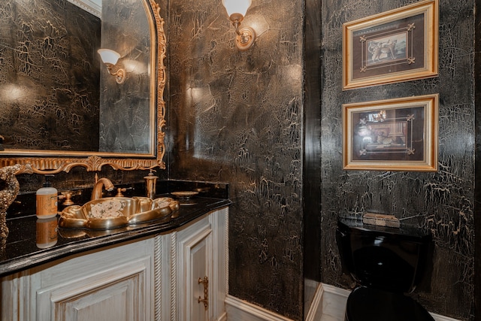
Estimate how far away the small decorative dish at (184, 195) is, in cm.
146.0
